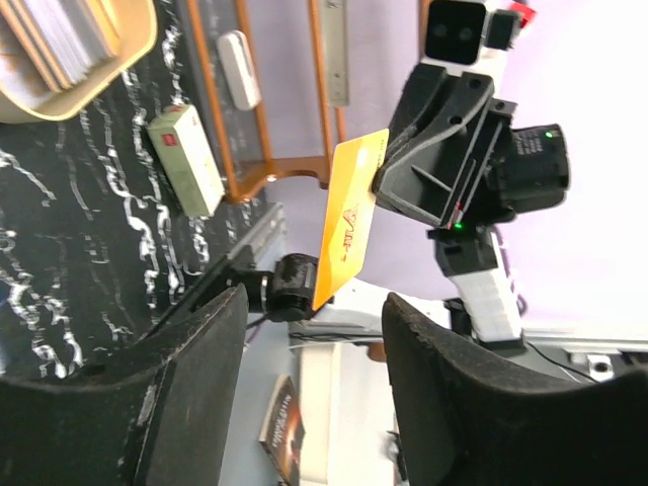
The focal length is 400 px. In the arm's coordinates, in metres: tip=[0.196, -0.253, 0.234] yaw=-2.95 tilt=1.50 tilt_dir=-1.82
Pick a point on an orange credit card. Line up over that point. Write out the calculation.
Orange credit card: pixel (358, 157)
Spot straight below the gripper: left of the image
Error right in the image: about 0.016 m
Error up in the image: about 0.064 m
Image right, in the arm's axes = (cos(yaw), sin(yaw)) = (cos(-2.95), sin(-2.95)) = (-0.982, -0.190)
Image up, in the arm's axes = (-sin(yaw), cos(yaw)) = (0.190, -0.982)
Move = error right * image right + error up * image up = 0.016 * (-0.982, -0.190) + 0.064 * (0.190, -0.982) = (-0.004, -0.066) m
New position = tip + move = (0.196, -0.253) + (-0.004, -0.066) = (0.192, -0.319) m
Distance to move = sqrt((-0.004)^2 + (-0.066)^2) = 0.066 m
Already lined up (within 0.02 m)? 0.066 >= 0.02, so no
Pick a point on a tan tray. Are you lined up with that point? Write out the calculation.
Tan tray: pixel (138, 19)
Spot straight below the gripper: left of the image
Error right in the image: about 0.095 m
Error up in the image: about 0.247 m
Image right, in the arm's axes = (cos(yaw), sin(yaw)) = (cos(-2.95), sin(-2.95)) = (-0.982, -0.190)
Image up, in the arm's axes = (-sin(yaw), cos(yaw)) = (0.190, -0.982)
Move = error right * image right + error up * image up = 0.095 * (-0.982, -0.190) + 0.247 * (0.190, -0.982) = (-0.046, -0.261) m
New position = tip + move = (0.196, -0.253) + (-0.046, -0.261) = (0.150, -0.514) m
Distance to move = sqrt((-0.046)^2 + (-0.261)^2) = 0.265 m
Lined up (within 0.02 m)? 0.265 >= 0.02, so no
